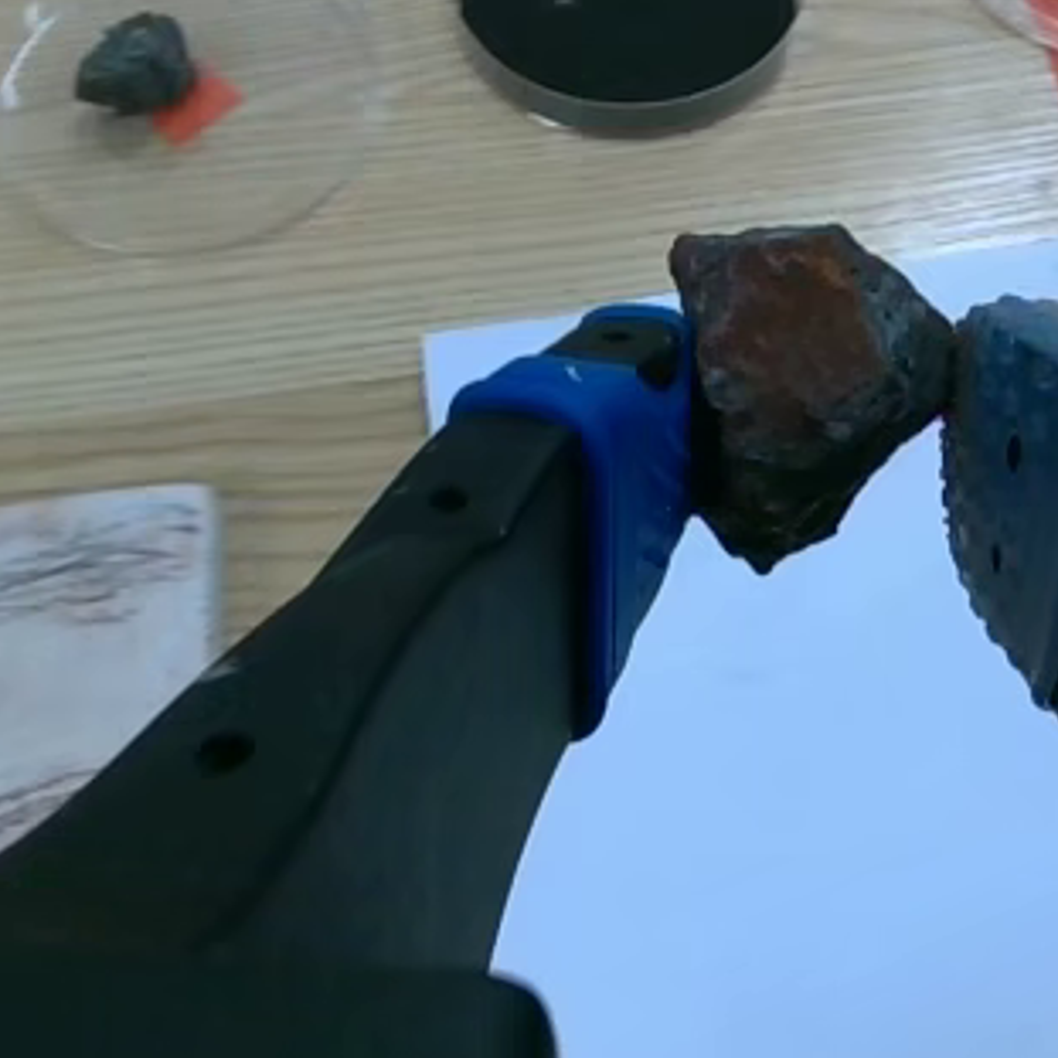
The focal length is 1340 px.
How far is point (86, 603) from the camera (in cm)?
24.8
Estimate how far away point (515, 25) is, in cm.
33.2
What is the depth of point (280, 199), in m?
0.307
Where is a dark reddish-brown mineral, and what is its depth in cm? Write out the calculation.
Pixel: (821, 352)
Endpoints: (702, 405), (949, 380)
Size in pixels = √((949 − 702)² + (405 − 380)²) = 248 px
Actual size ≈ 2.3 cm
Depth = focal length × actual size / size in pixels = 1340 × 2.3 / 248 = 12.4 cm
